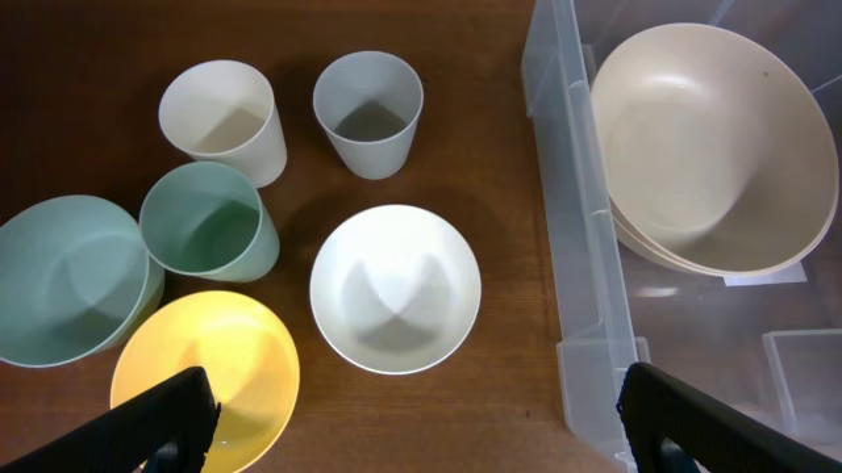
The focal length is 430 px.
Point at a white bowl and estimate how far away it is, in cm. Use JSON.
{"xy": [396, 287], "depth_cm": 34.5}
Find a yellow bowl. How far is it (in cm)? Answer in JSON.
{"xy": [217, 333], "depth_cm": 32.6}
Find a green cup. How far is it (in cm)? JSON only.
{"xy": [208, 231], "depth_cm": 33.9}
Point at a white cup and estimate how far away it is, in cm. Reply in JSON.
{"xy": [217, 111], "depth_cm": 33.7}
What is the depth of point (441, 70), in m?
0.410
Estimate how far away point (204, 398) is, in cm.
9.2
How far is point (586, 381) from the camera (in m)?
0.276
